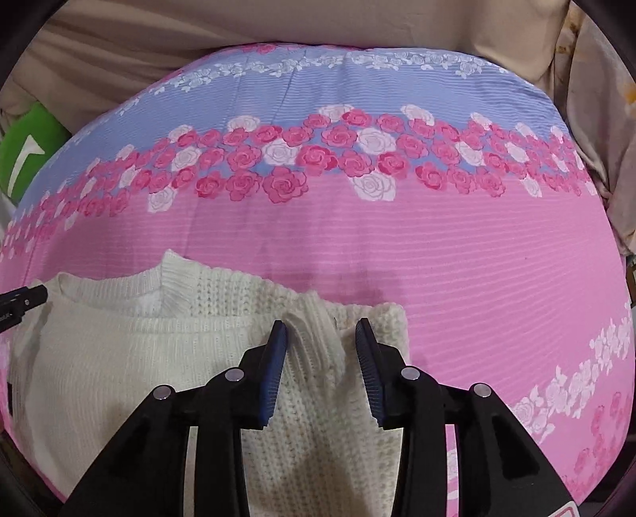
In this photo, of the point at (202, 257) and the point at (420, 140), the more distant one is the point at (420, 140).
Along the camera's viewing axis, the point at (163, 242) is 173 millimetres out.
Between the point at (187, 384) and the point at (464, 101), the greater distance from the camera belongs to the point at (464, 101).
